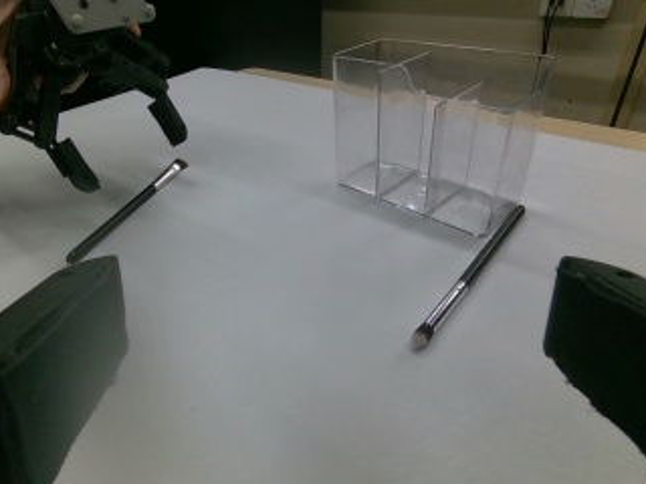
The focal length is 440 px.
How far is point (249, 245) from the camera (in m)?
0.30
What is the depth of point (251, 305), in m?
0.25
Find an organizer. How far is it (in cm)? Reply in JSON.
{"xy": [439, 103], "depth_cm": 25.3}
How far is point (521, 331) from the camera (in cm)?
21.6
